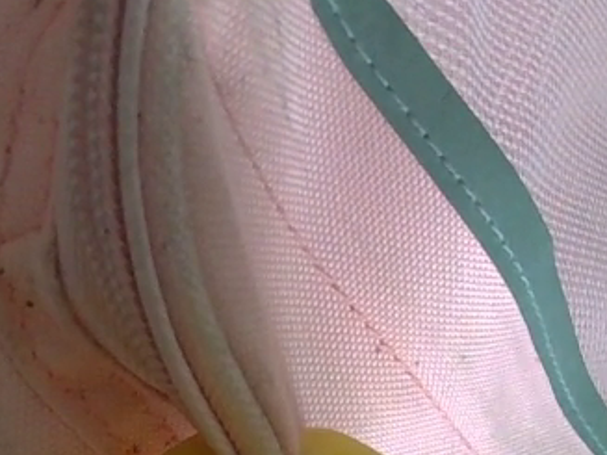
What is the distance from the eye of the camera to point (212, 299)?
73 millimetres

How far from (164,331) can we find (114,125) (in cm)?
2.1

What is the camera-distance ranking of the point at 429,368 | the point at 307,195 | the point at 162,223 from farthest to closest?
the point at 429,368 > the point at 307,195 > the point at 162,223

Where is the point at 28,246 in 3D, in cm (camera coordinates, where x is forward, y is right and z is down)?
(7.7, -3.0, 0.2)

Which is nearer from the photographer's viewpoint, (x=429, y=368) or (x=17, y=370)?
(x=17, y=370)

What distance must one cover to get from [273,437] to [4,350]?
32 millimetres

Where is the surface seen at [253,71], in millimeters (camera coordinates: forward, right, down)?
(87, -6, -19)

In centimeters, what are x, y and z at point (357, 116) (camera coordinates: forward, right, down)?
(10.7, 0.8, -1.6)

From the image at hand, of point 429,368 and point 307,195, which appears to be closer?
point 307,195

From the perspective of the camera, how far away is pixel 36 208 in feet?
0.253

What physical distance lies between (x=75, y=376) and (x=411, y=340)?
0.183 ft

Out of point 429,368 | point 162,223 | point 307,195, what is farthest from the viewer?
point 429,368

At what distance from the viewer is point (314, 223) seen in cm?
9.8

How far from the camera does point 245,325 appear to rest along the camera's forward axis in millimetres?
75

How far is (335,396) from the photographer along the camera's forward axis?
0.103 meters

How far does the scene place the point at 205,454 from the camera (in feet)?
0.251

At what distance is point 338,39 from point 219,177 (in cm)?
3.7

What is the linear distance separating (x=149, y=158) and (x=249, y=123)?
0.062 ft

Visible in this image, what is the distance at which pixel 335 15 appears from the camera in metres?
0.102

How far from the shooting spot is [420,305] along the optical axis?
118mm

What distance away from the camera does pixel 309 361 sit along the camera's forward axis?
98 mm
